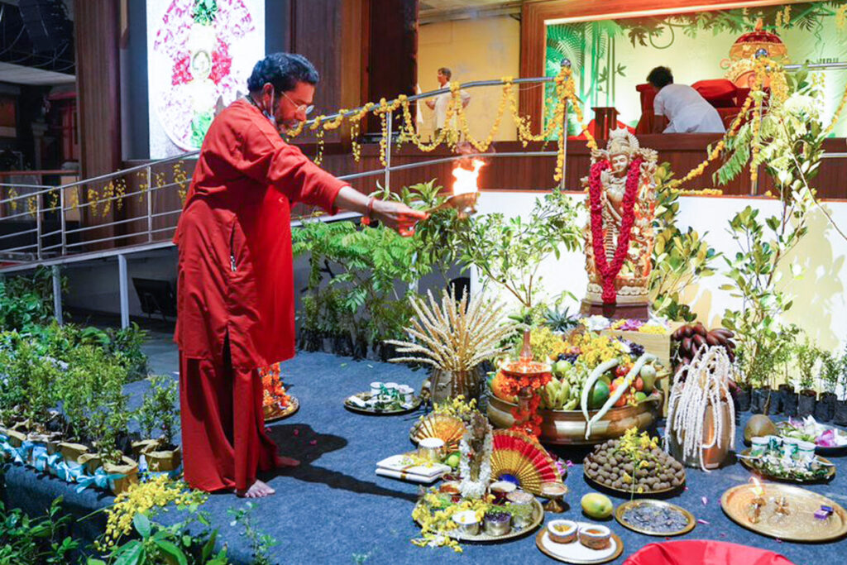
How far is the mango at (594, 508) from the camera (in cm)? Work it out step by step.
Opposite edges: (580, 505), (613, 506)
True size: about 13.2 cm
Apparent size = sqrt((613 - 580)^2 + (506 - 505)^2) = 33 px
Focal length: about 820 px
Distance from the camera = focal length * true size / apparent size = 820 * 13.2 / 33 = 328.0 cm
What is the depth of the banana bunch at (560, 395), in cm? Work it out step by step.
Opposite edges: (542, 394), (578, 394)
True size: about 17.1 cm
Apparent size = 578 - 542 = 36 px
Distance from the camera = focal length * true size / apparent size = 820 * 17.1 / 36 = 389.5 cm
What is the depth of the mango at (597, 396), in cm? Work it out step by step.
Opposite edges: (605, 382), (589, 409)
True size: about 15.5 cm
Apparent size = sqrt((605 - 589)^2 + (409 - 382)^2) = 31 px
Distance from the camera = focal length * true size / apparent size = 820 * 15.5 / 31 = 410.0 cm
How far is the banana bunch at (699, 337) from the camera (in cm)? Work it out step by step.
Opposite edges: (670, 344), (734, 340)
True size: about 36.6 cm
Apparent size = sqrt((734 - 670)^2 + (344 - 340)^2) = 64 px
Distance from the camera = focal length * true size / apparent size = 820 * 36.6 / 64 = 468.9 cm
